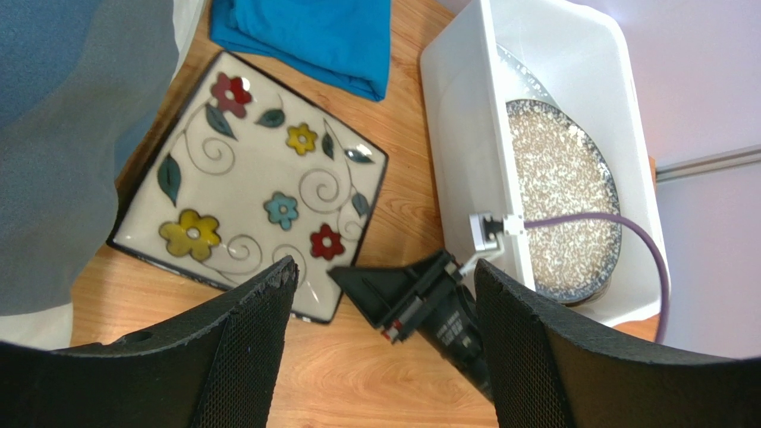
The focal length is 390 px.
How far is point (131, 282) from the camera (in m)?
0.32
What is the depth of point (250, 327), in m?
0.10
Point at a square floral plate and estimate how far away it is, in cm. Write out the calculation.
Location: (257, 189)
Opposite edges: (161, 146), (365, 230)
Apparent span = √((365 − 161)² + (230 − 146)²) = 221 px
Real span ≈ 21.4 cm
Distance from the camera = focal length × real span ÷ apparent span = 390 × 21.4 ÷ 221 = 37.8 cm
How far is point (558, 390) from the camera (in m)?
0.07
